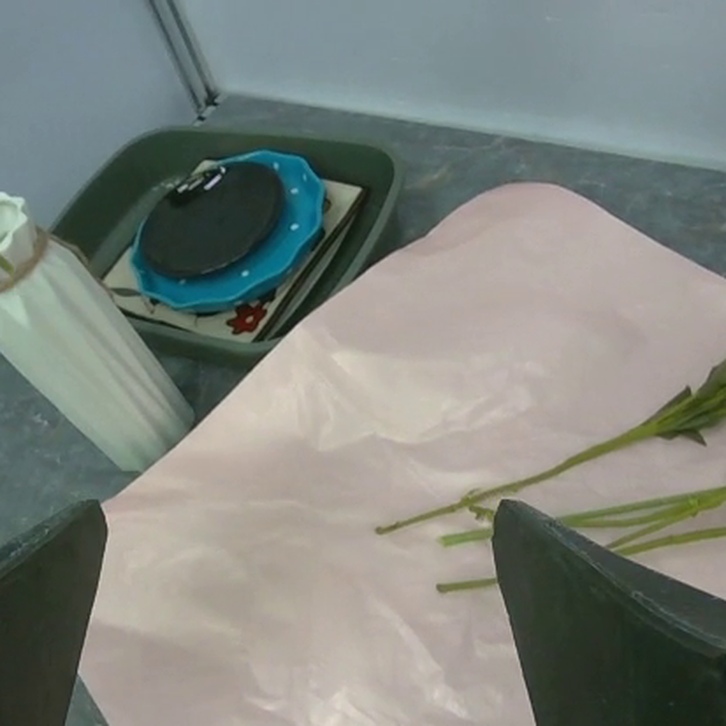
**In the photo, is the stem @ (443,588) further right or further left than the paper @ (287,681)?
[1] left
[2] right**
2

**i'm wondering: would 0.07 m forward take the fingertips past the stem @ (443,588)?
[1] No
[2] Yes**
1

